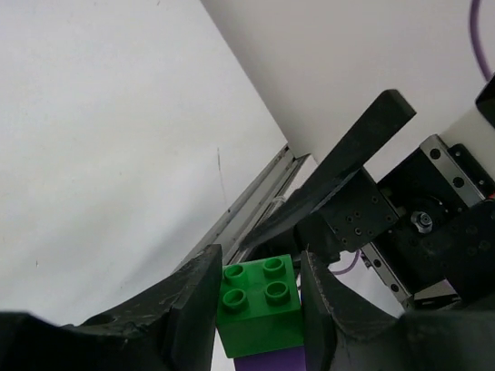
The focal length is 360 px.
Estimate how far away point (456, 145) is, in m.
0.202
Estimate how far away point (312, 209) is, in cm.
22.8
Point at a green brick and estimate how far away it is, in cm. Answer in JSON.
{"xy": [260, 320], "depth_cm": 13.0}
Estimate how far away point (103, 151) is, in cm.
43.4
